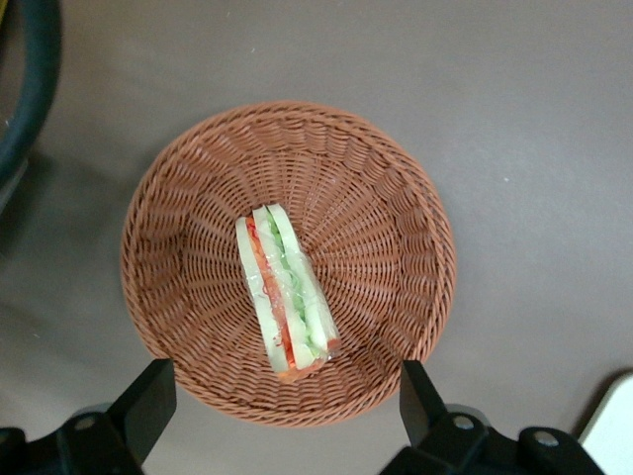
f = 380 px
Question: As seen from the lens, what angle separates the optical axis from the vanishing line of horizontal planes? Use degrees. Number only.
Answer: 80

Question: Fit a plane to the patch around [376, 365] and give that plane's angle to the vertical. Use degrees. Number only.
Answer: 26

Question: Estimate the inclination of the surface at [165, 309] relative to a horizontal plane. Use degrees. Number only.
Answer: 57

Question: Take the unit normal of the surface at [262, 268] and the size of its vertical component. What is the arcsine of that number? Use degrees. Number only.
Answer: 47

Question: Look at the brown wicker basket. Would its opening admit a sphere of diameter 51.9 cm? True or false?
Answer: False.

